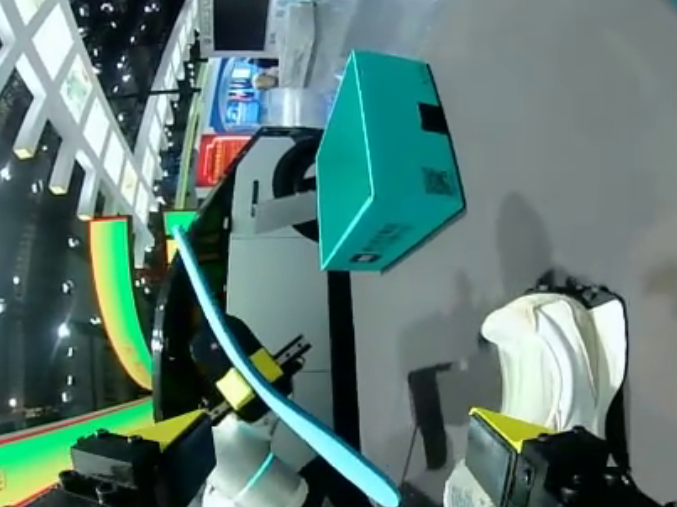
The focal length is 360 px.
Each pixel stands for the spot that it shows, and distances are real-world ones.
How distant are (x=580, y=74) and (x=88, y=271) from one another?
24.268 feet

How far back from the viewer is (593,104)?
25.0 centimetres

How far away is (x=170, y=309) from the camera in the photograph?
8.170 ft

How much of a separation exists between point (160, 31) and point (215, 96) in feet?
8.860

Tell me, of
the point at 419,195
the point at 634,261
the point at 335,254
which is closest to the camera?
the point at 634,261

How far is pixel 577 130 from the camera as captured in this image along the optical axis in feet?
0.906

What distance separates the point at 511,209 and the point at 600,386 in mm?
233

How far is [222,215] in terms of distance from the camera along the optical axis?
2.782m

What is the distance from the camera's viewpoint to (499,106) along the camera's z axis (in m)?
0.395

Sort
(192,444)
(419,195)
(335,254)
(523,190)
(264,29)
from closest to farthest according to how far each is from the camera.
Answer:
(192,444), (523,190), (419,195), (335,254), (264,29)

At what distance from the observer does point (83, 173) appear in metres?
5.604

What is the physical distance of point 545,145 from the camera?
0.322 m

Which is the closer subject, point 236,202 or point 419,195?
point 419,195

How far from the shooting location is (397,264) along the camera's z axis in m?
0.732

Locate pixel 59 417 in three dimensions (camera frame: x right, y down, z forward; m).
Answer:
(-4.839, 2.654, 4.234)

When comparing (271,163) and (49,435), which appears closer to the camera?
(271,163)

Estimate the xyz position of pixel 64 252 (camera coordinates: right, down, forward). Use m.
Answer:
(-4.939, -0.156, 5.061)

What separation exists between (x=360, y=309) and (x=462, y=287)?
1.695 feet

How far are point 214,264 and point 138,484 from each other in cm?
281.4

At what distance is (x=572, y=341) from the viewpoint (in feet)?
0.701

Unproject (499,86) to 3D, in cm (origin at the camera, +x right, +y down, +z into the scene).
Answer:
(20.4, -21.9, 38.9)

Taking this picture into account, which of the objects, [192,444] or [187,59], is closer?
[192,444]

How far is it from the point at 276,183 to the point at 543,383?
2.823 m
